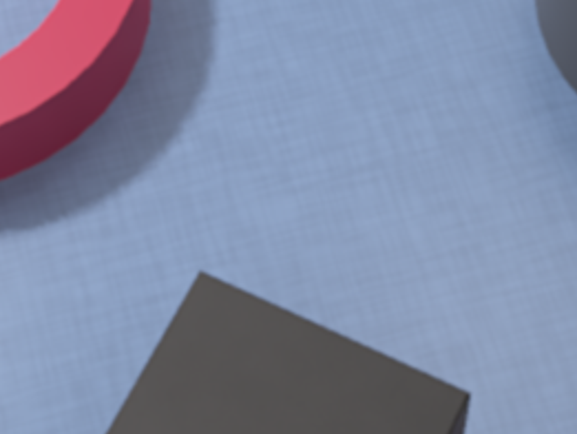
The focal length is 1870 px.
From the lens, the spot at (429, 421) is about 38.4cm away.
The distance between the lens and the spot at (343, 164) is 44.6cm.
Measured point to point, the spot at (343, 164) and the spot at (429, 421) are 8.3cm apart.
In this image, the depth of the spot at (567, 375) is roughly 42.0cm.
The range from the camera to the spot at (140, 7) is 45.1cm.
